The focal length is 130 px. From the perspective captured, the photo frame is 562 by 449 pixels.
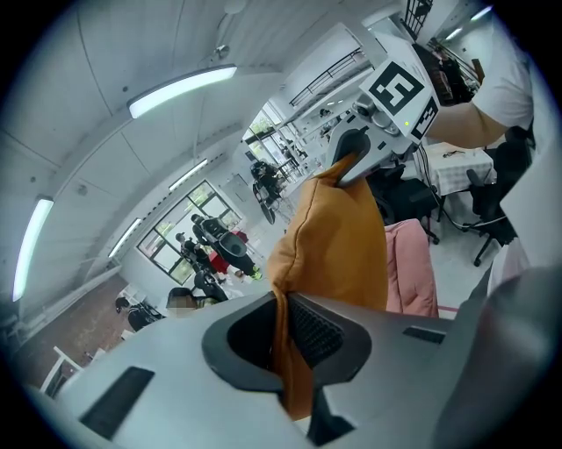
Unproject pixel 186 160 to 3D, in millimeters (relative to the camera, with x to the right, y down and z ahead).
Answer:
(-2316, -1567, 2611)

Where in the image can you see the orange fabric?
(338, 246)

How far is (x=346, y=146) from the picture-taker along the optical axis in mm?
195

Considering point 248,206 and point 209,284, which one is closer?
point 209,284

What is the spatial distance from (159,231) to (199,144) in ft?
11.71

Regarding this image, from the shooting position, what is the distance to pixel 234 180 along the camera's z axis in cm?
495.5

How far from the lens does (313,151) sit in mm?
2583

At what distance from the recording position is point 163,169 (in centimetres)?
229.5

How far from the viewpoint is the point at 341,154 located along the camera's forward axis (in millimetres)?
199

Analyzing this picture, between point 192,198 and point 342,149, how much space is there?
5825 mm

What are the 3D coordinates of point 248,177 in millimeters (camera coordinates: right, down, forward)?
(-1441, -2063, 5410)

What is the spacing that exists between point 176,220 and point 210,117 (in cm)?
395.0

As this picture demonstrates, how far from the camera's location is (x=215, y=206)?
517.3 cm

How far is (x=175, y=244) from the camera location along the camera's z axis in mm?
4226

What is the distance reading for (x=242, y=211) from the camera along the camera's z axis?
16.973 feet

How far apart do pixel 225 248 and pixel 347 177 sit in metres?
2.21

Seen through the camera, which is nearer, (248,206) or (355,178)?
(355,178)

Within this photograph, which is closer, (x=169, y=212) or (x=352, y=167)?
(x=352, y=167)
